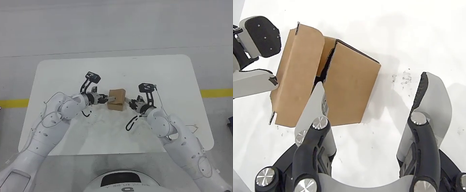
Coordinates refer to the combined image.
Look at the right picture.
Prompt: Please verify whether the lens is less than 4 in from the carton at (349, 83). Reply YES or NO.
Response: NO

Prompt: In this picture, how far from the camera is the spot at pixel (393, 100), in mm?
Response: ~185 mm

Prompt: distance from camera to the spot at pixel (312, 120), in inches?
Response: ~3.8 in

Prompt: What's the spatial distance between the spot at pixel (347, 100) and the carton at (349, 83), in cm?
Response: ~2.0 cm

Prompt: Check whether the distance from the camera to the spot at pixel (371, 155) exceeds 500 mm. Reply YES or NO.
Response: NO

